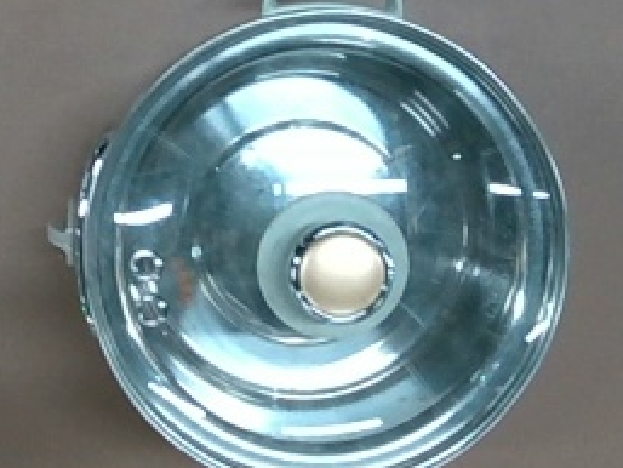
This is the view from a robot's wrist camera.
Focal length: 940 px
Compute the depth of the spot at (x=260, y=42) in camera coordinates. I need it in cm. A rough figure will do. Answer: 46
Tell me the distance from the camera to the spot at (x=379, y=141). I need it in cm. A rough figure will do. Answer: 55
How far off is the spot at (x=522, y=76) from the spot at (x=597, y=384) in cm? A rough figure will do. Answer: 20
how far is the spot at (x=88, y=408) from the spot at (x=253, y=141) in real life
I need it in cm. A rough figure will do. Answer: 20
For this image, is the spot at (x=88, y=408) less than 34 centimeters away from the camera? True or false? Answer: False
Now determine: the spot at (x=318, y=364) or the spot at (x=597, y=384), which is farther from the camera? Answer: spot at (x=597, y=384)
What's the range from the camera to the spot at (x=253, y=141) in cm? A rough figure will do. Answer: 54
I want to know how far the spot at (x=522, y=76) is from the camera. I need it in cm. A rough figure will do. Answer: 60
